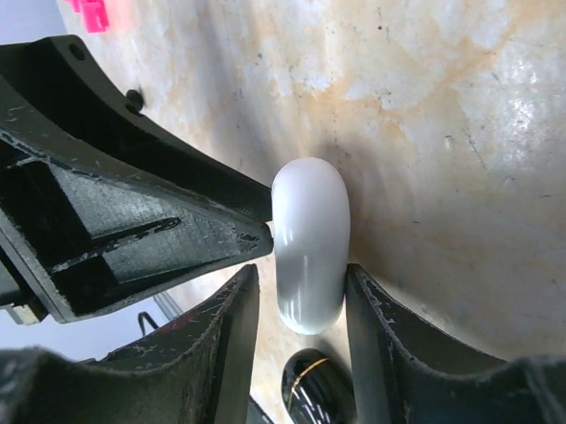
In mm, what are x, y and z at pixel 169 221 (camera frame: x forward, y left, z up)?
(154, 41, -4)

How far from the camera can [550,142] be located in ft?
0.25

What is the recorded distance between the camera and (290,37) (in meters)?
0.14

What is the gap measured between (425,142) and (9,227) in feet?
0.45

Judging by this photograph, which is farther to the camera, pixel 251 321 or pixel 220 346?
pixel 251 321

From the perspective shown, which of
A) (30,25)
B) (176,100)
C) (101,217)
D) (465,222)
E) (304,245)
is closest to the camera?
(465,222)

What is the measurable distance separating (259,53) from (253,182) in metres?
0.05

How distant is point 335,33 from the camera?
4.74 inches

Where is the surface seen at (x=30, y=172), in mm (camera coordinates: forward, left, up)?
(150, 88, 14)

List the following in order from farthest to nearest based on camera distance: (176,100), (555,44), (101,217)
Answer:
(176,100) → (101,217) → (555,44)

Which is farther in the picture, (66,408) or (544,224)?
(544,224)

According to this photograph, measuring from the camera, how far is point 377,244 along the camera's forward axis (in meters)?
0.14

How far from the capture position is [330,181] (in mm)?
127

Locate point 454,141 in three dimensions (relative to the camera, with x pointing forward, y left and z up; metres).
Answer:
(0.096, -0.041, 0.017)

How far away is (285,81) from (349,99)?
1.42 inches

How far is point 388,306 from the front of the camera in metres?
0.10

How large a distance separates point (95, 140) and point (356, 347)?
142 mm

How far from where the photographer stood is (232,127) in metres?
0.21

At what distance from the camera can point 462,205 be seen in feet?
0.33

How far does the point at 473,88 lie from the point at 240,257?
0.336ft

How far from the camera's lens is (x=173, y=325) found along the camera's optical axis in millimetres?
92

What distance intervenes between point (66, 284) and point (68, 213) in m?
0.03

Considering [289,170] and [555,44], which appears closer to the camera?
[555,44]
